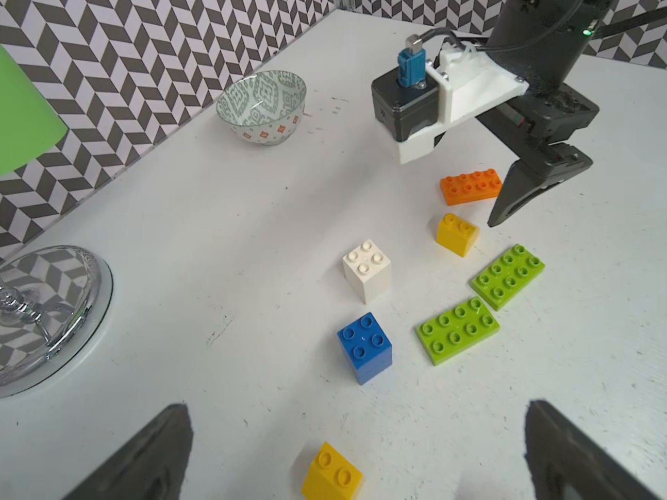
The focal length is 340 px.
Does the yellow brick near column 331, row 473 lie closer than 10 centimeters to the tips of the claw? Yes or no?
no
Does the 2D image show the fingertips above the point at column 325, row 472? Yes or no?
yes
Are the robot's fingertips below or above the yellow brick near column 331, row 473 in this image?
above
